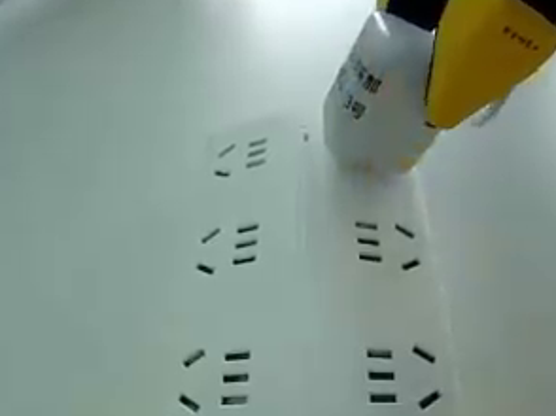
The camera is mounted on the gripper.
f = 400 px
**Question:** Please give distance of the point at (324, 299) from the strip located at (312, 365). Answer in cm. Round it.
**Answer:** 2 cm

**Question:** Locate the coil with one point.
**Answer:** The camera can't see the coil from here.

